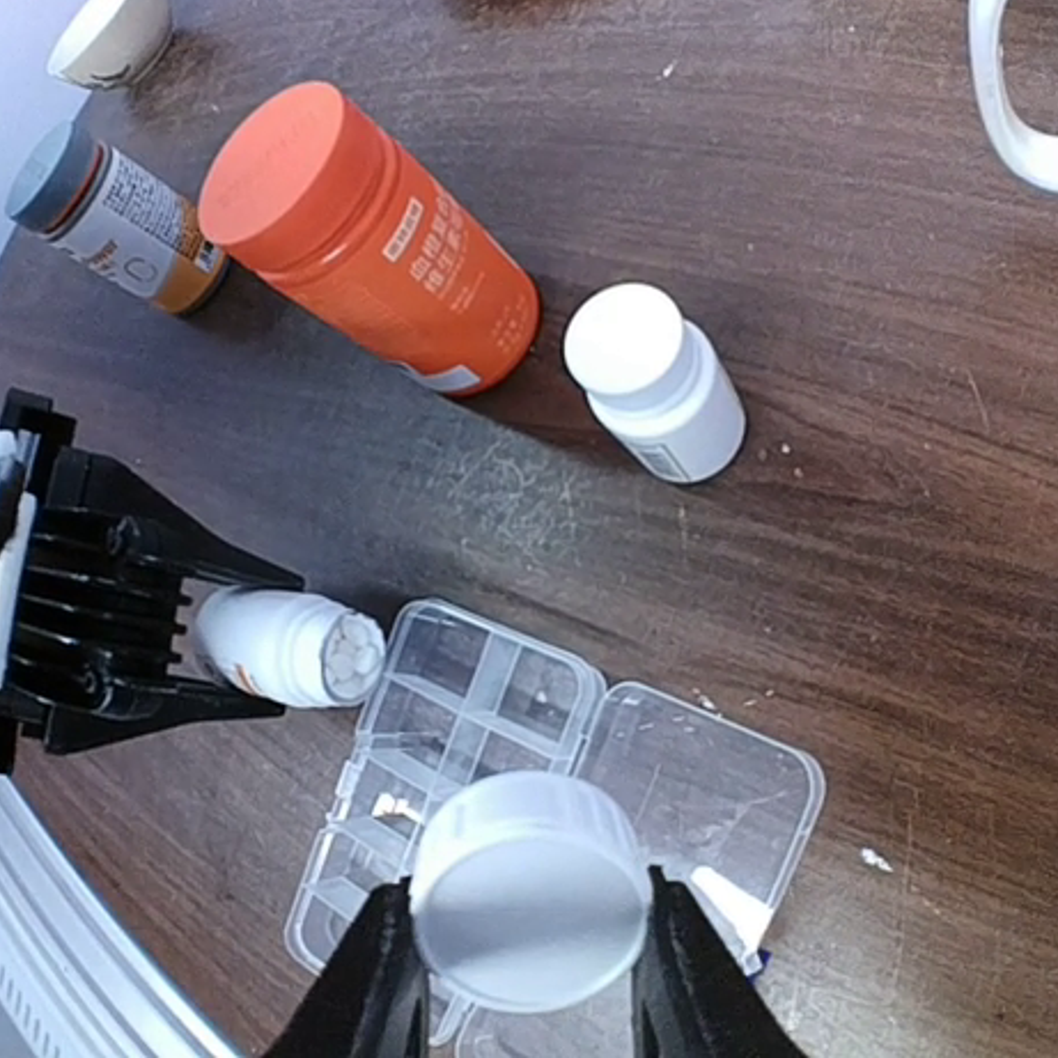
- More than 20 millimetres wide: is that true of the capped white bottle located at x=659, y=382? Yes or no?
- yes
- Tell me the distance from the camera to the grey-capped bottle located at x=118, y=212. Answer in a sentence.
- The grey-capped bottle located at x=118, y=212 sits about 297 millimetres away.
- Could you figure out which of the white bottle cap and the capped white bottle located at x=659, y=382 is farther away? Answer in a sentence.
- The capped white bottle is the farther one.
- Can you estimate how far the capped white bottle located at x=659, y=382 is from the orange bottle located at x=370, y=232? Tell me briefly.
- Around 82 millimetres.
